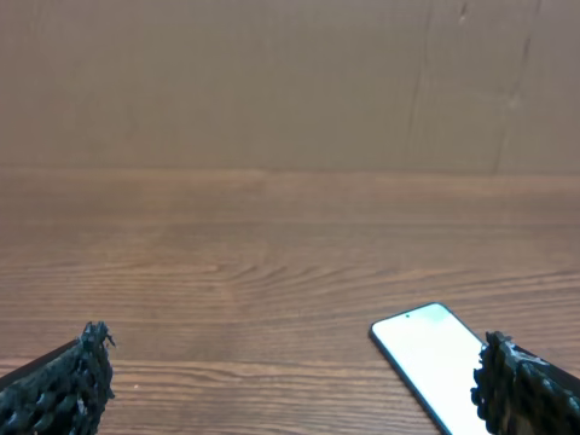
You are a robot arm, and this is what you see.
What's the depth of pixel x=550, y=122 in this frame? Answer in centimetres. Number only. 58.2
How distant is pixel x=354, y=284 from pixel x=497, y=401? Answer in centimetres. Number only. 29.6
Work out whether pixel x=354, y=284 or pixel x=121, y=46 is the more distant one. pixel x=121, y=46
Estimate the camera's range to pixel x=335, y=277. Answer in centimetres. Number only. 39.3
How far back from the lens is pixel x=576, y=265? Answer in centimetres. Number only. 40.6
